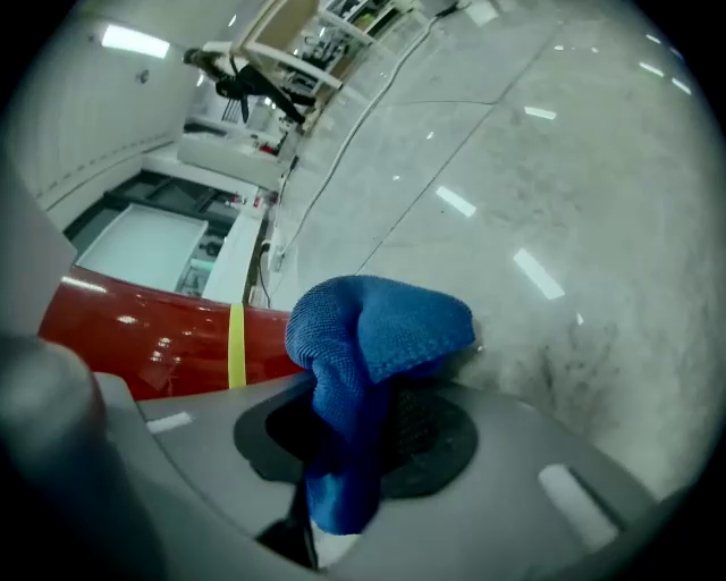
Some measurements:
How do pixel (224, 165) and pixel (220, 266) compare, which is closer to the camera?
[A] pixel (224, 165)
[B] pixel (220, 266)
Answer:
[B]
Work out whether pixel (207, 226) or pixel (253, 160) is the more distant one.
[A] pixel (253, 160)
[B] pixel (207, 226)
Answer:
[A]
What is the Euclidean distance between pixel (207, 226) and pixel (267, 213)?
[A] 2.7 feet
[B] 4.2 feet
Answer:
[A]
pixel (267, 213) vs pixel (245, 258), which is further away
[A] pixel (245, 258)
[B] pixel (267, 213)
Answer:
[B]
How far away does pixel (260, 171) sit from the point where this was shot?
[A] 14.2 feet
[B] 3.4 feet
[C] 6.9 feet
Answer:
[C]
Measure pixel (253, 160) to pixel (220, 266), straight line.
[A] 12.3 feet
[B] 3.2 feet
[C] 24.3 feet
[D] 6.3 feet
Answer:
[D]
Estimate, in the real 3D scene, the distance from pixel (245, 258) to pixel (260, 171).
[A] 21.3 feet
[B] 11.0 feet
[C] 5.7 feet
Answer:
[C]
